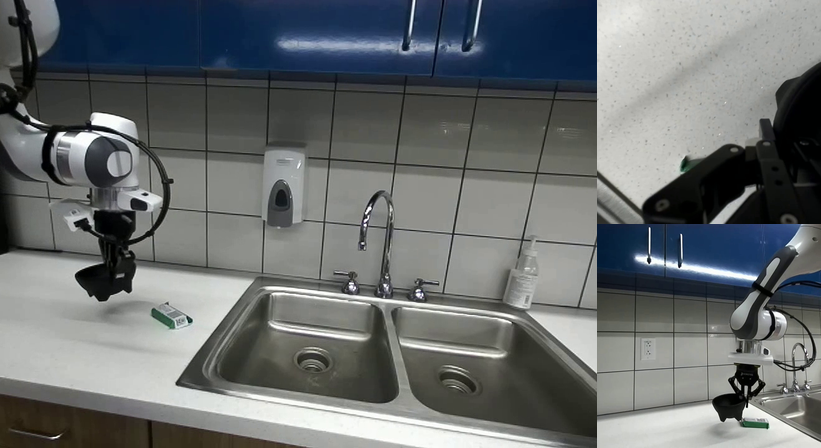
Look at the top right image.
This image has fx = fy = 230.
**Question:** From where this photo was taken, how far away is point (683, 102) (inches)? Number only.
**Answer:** 10.8

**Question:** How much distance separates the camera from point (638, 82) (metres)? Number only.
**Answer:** 0.267

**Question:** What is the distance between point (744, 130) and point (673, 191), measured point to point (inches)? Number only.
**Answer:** 7.9

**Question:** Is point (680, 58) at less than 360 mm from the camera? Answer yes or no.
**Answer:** yes

